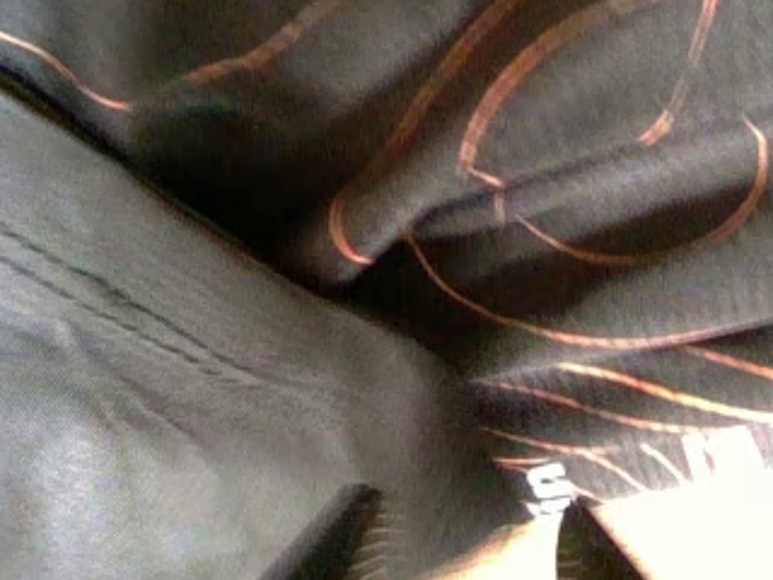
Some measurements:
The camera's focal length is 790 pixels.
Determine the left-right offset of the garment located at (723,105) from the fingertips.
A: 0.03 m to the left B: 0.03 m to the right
B
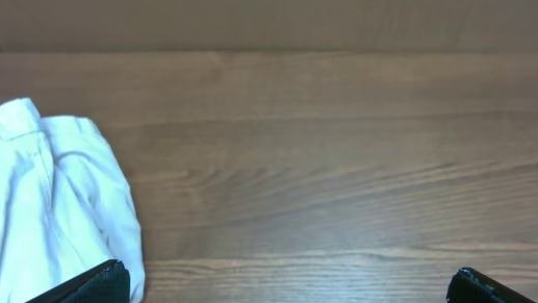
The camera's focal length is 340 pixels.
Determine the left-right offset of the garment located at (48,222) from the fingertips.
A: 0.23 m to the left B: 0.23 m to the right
A
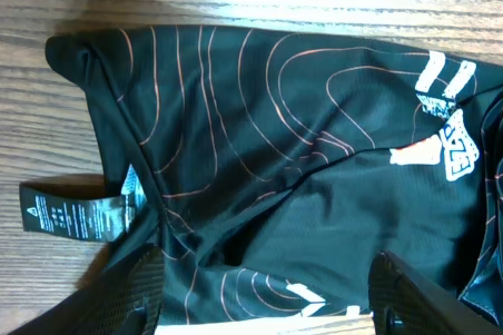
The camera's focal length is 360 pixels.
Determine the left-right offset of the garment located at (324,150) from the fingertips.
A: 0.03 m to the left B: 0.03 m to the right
B
